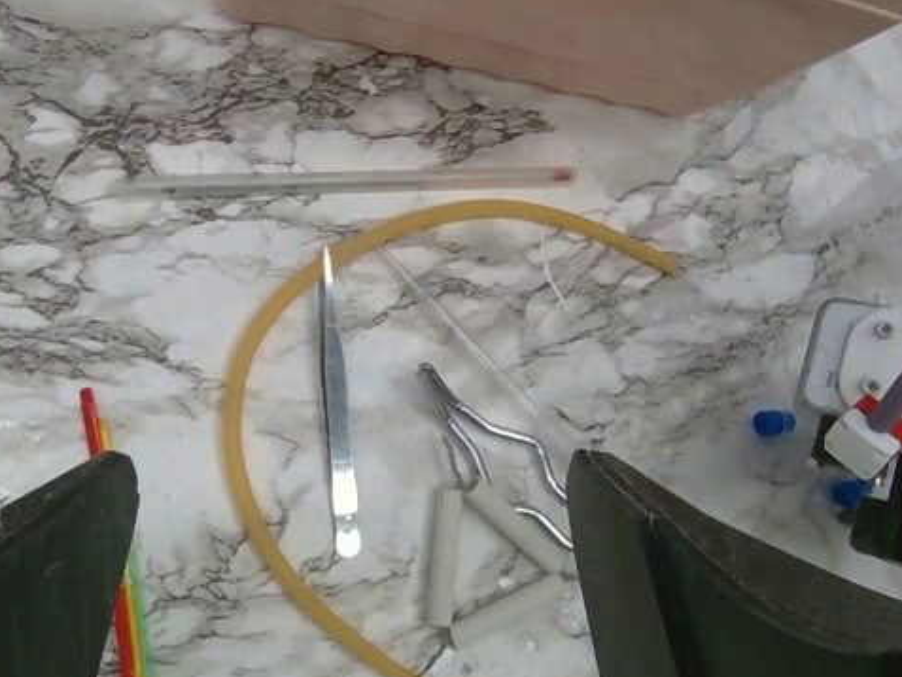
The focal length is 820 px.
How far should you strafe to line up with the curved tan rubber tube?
4.1 cm to the right to line up with the curved tan rubber tube.
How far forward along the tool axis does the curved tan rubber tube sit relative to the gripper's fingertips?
20.1 cm along the approach axis.
